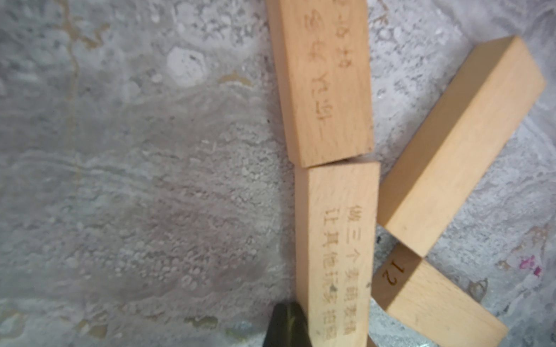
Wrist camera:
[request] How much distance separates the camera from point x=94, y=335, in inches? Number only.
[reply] 3.2
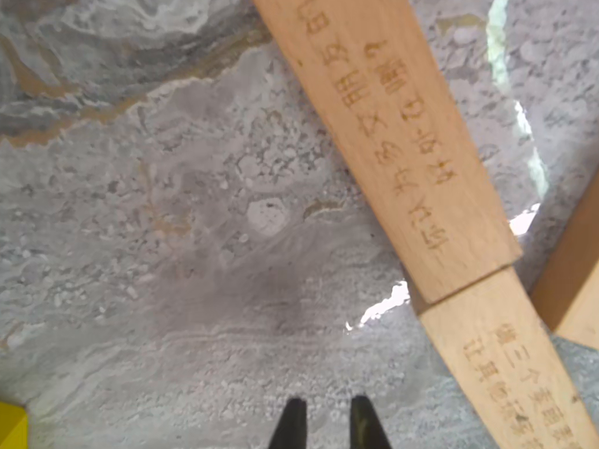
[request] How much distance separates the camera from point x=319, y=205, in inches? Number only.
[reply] 3.9
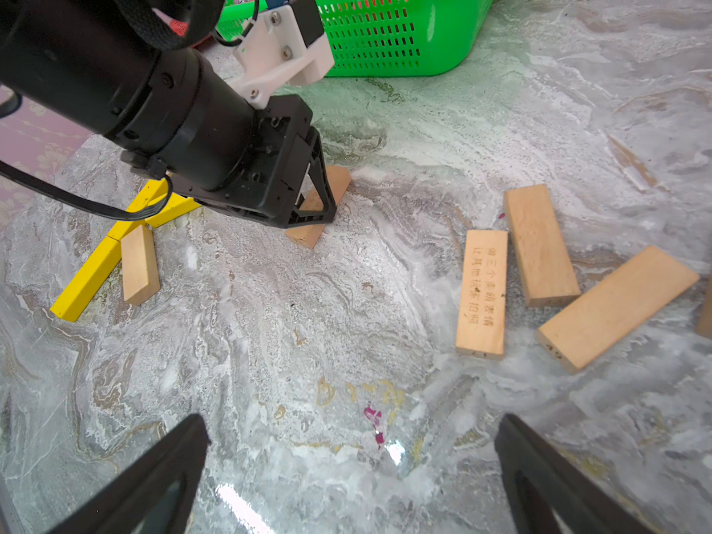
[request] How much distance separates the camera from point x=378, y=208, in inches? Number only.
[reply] 10.0
